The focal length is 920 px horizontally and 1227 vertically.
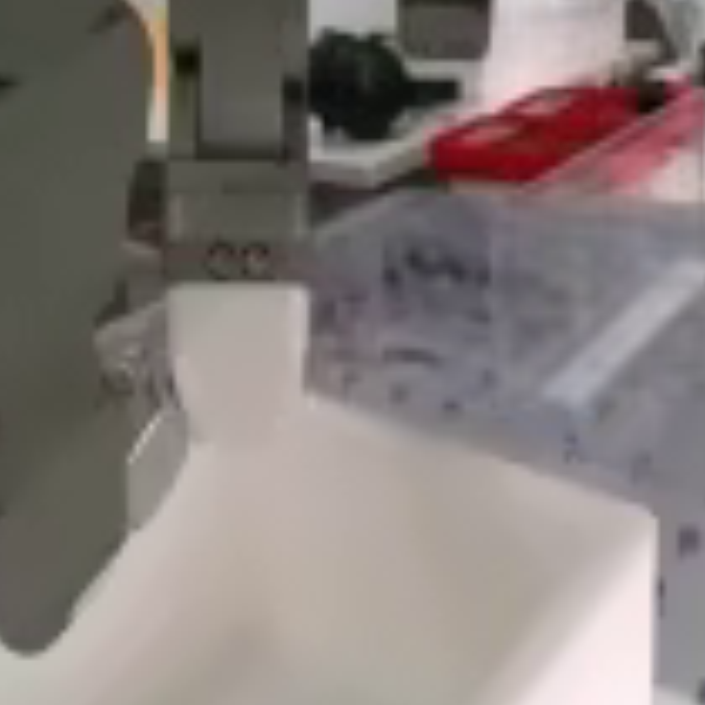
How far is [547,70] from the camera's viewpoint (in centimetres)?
123.2

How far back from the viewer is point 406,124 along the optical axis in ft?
3.328

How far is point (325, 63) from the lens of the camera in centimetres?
97.7

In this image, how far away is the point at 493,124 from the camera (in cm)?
93.5

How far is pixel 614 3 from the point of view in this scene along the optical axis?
4.428 ft
